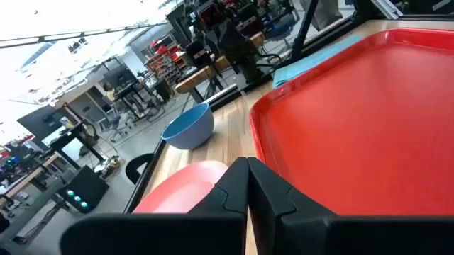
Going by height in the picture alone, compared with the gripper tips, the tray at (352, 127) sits higher.
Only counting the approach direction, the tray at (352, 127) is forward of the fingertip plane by 234 mm.
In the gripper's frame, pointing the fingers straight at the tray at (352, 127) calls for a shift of 178 mm right and 61 mm down.
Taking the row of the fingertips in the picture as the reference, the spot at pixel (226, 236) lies below it.
